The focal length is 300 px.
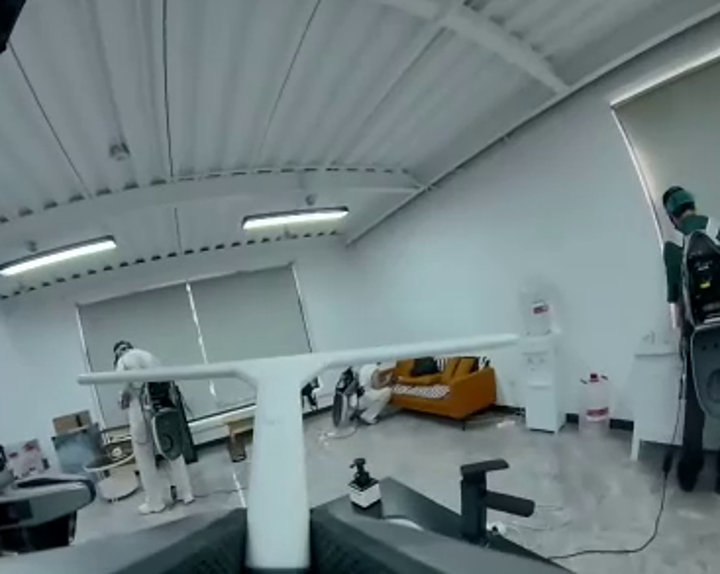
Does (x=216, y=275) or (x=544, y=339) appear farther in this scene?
(x=216, y=275)

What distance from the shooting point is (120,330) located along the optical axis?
11.225 ft

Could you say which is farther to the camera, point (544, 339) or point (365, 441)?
point (365, 441)

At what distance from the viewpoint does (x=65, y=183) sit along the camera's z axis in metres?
1.637

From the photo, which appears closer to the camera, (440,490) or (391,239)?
(440,490)

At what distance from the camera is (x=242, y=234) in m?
4.150

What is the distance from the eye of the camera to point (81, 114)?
50.01 inches

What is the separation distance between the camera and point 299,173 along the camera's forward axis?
304.3 cm

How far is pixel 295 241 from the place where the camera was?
16.858ft

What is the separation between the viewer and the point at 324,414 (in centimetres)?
448.0

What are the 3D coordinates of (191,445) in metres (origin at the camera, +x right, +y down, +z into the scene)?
(-2.153, 2.033, 3.032)

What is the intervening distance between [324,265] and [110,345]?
3765 millimetres

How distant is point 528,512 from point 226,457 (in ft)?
12.425

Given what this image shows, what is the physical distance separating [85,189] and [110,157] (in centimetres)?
45.1

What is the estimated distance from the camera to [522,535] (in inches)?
50.13

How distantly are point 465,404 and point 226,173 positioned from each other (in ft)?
11.138

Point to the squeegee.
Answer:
[275,471]

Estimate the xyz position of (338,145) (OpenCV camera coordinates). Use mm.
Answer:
(-159, -1355, 2859)
